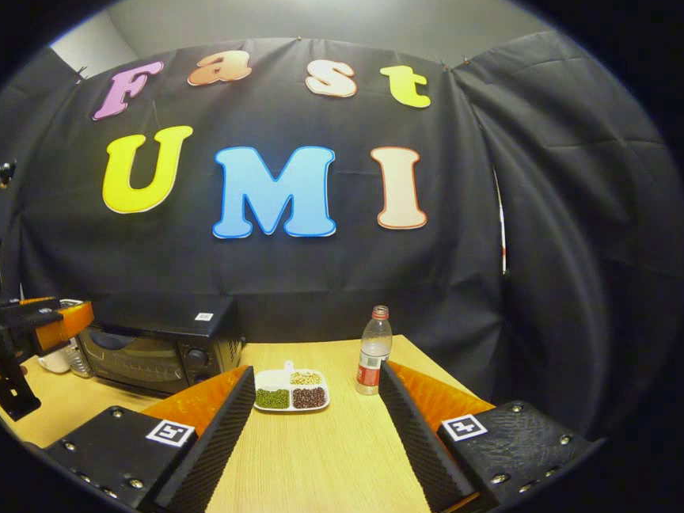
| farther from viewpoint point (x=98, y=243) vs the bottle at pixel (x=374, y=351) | point (x=98, y=243) |
